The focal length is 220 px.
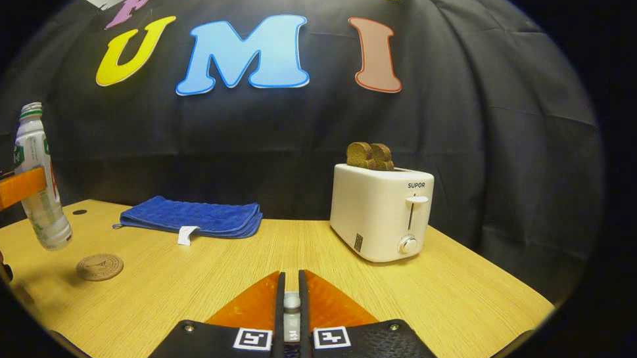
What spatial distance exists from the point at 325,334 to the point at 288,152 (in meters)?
0.48

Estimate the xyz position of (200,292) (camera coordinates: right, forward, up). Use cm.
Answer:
(-14.3, 19.6, -16.6)

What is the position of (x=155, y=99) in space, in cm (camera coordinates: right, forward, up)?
(-45.1, 41.9, 26.8)

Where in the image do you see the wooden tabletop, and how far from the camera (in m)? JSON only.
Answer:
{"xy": [231, 269], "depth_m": 0.269}

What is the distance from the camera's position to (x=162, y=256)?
0.853 ft

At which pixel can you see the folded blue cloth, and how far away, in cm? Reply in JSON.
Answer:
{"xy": [191, 215], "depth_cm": 42.3}

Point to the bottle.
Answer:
(48, 215)

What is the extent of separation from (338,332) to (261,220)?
487 millimetres

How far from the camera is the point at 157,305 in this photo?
14.4 centimetres

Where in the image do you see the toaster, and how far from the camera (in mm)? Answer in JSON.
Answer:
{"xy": [382, 210], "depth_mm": 296}

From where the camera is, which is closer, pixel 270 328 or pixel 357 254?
pixel 270 328

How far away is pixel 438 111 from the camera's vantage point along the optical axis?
0.52 meters

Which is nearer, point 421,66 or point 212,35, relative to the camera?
point 212,35

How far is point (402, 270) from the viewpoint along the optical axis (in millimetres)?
282

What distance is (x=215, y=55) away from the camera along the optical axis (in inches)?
17.09

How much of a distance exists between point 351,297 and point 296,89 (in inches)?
20.15

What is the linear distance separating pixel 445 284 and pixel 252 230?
0.39 meters

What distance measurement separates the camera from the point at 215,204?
20.31 inches

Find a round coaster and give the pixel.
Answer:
(100,267)

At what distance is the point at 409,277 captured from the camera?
0.856 ft

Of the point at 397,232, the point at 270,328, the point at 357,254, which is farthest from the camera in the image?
the point at 357,254

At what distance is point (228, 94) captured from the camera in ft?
1.51
